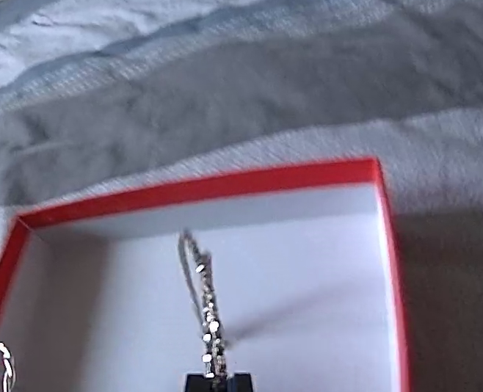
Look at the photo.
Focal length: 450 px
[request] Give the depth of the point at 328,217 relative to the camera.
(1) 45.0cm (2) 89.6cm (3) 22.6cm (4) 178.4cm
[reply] (3)
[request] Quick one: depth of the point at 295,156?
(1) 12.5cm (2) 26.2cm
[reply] (2)
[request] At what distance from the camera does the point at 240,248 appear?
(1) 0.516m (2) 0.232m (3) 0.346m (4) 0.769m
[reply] (2)
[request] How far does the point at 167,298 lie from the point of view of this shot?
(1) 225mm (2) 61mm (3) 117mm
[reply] (1)
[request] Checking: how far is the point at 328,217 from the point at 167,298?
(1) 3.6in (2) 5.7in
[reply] (1)
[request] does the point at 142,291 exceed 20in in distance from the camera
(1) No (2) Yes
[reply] (1)
